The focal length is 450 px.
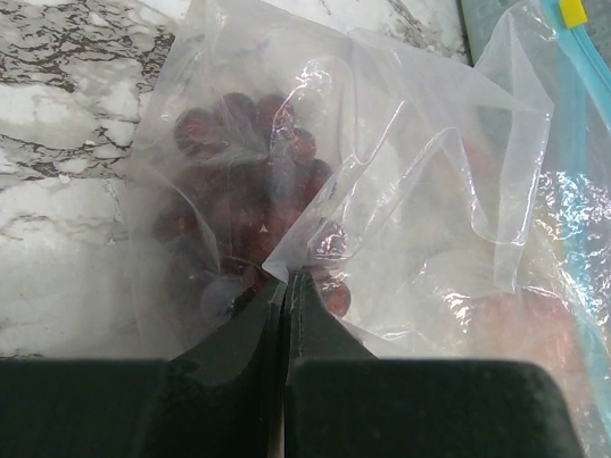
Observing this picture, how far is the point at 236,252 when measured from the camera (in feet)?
0.54

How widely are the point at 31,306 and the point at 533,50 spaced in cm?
23.8

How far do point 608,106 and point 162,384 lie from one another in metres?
0.24

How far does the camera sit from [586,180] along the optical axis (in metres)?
0.21

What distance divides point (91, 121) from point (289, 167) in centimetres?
7.7

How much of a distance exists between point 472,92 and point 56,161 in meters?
0.19

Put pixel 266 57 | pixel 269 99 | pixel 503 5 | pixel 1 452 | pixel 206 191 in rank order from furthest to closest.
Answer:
1. pixel 503 5
2. pixel 266 57
3. pixel 269 99
4. pixel 206 191
5. pixel 1 452

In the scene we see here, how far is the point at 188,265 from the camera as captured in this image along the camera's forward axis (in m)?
0.17

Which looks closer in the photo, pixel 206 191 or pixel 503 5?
pixel 206 191

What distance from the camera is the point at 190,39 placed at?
8.11 inches

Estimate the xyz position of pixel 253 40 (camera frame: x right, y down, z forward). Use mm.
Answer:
(-26, -93, 219)

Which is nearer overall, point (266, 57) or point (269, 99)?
point (269, 99)

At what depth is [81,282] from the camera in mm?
156

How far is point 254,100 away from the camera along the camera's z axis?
19.3cm

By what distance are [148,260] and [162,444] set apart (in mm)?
146

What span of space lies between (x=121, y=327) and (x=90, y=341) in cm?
1.2

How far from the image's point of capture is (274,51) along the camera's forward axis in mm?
217

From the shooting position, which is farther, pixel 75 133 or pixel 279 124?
pixel 279 124

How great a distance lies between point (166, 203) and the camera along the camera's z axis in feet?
0.57

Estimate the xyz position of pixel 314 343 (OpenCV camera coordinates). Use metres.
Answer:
(0.002, 0.022, 0.085)

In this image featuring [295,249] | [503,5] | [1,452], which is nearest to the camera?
[1,452]

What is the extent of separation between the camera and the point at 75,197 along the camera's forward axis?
15.9 cm

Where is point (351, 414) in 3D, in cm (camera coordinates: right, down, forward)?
(0.3, 1.3, 3.1)
